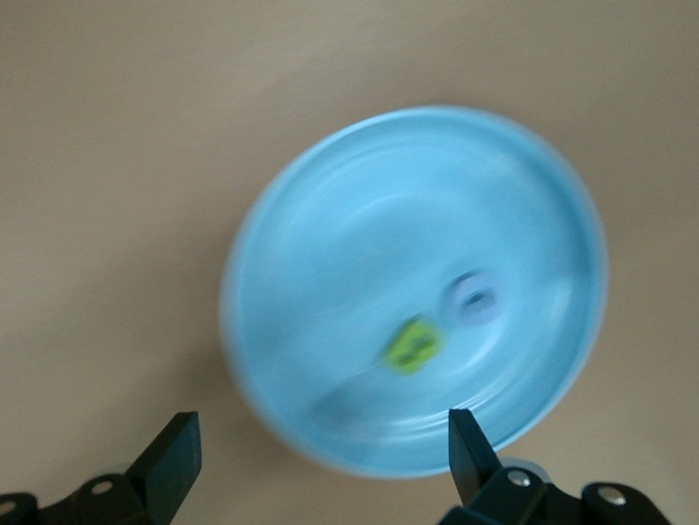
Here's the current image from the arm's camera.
With the blue plate at (360, 218) as the reference, is the pale blue letter at (476, 302) down or up on screen? Down
right or left: where does the blue plate at (360, 218) have to go to get to the pale blue letter at (476, 302)? Right
Is the green letter at (413, 346) narrow enough to fit in a gripper that opens to 4.6 cm? (yes/no) Yes
From the pale blue letter at (476, 302), in which camera directions and by how much does the green letter at (413, 346) lie? Left/right, up/down, forward/back please. 3.7 cm to the left, 2.4 cm down, 0.4 cm back
